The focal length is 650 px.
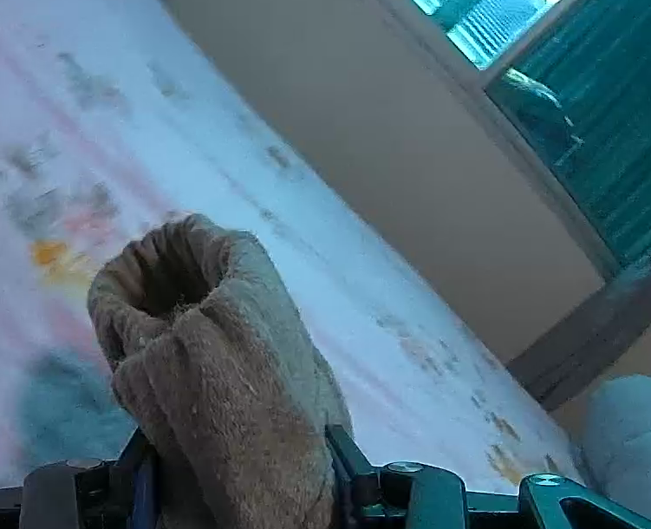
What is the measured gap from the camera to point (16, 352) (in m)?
0.248

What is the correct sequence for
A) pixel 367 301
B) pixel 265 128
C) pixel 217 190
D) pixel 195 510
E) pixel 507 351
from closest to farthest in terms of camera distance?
pixel 195 510 < pixel 217 190 < pixel 367 301 < pixel 265 128 < pixel 507 351

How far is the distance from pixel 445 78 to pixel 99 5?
1.117m

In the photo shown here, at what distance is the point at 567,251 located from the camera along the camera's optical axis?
1.900 m

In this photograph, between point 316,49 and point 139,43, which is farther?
point 316,49

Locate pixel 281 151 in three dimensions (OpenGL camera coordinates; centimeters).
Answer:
(-7.7, 20.2, -115.1)

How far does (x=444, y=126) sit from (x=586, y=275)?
2.172ft

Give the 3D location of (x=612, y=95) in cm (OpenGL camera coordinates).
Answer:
(91.0, 52.4, -185.2)

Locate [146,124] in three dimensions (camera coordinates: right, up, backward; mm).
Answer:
(-176, 140, -619)

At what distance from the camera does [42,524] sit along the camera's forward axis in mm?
79

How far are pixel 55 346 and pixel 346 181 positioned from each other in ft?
5.013

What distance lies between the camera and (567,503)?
0.091 metres

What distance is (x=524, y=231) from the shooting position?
1.868 metres

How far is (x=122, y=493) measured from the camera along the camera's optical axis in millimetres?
101

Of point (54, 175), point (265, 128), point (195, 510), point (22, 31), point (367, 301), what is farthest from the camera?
point (265, 128)

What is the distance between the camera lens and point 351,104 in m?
1.710

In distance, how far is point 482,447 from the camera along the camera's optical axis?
76.5cm

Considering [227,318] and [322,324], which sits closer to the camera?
[227,318]

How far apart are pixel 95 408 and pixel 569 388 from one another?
1.904 meters

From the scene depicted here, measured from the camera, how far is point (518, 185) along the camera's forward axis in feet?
5.980

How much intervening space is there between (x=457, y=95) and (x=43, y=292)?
1.596m

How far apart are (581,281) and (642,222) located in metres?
0.311
